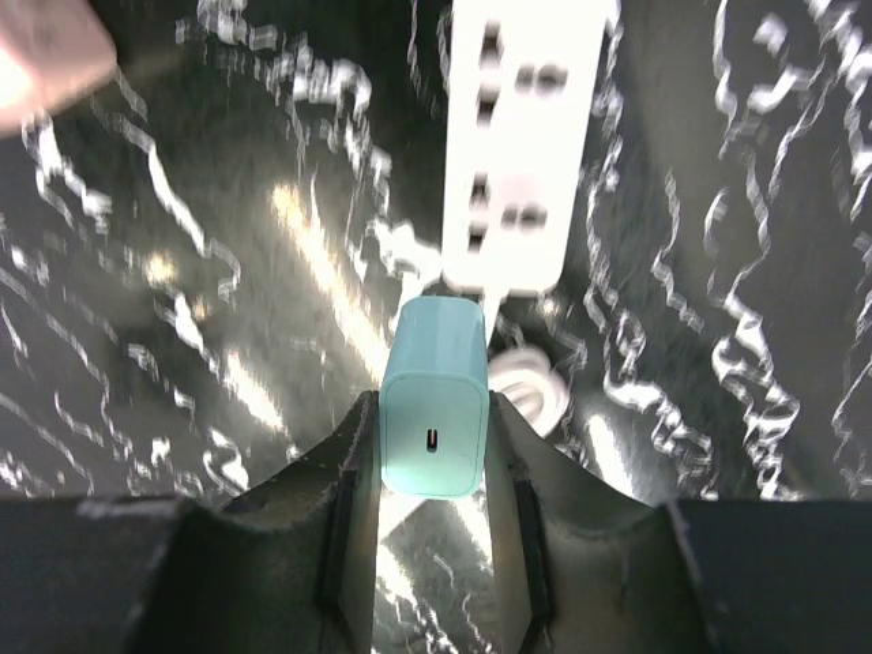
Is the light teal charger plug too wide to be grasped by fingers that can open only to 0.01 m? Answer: yes
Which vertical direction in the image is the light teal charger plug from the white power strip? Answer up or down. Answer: down
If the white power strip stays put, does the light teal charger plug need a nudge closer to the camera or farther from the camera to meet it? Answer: farther
